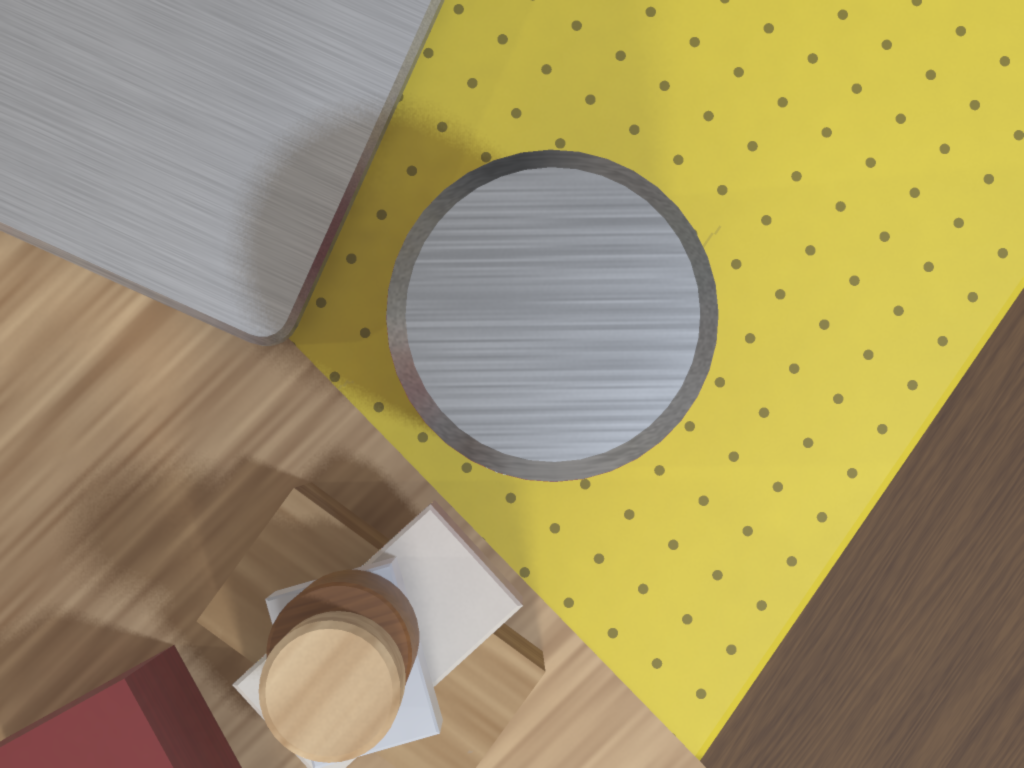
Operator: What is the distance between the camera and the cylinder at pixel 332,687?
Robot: The picture puts the cylinder at pixel 332,687 at a depth of 393 millimeters.
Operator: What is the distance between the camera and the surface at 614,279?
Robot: The picture puts the surface at 614,279 at a depth of 422 millimeters.
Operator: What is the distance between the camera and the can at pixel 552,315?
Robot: The picture puts the can at pixel 552,315 at a depth of 422 millimeters.
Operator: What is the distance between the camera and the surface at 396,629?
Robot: The picture puts the surface at 396,629 at a depth of 415 millimeters.
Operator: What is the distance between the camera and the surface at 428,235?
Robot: The picture puts the surface at 428,235 at a depth of 422 millimeters.
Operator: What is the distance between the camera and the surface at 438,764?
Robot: The picture puts the surface at 438,764 at a depth of 498 millimeters.
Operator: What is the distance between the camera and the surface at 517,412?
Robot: The distance from the camera to the surface at 517,412 is 421 millimeters.
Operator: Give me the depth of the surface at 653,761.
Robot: The camera sees the surface at 653,761 at a depth of 542 millimeters.
